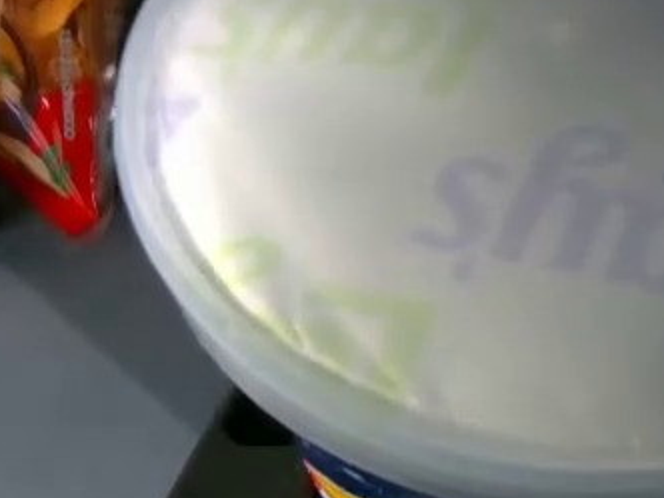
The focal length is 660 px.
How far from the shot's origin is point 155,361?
280 millimetres

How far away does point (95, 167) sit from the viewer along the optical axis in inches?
12.12

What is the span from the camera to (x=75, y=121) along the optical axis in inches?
11.72

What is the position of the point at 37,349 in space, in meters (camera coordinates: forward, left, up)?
(0.288, 0.122, -0.042)

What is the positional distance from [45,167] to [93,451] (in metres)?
0.126

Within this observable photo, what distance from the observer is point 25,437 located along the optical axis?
0.263 m

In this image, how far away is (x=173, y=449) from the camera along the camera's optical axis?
255 mm

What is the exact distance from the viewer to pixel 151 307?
0.296m

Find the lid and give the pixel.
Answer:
[547,215]

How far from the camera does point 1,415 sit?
0.270 m

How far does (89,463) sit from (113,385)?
0.106 feet

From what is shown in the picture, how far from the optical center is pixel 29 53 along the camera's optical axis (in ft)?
0.892

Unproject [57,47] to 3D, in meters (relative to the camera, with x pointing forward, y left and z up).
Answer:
(0.278, 0.108, 0.080)
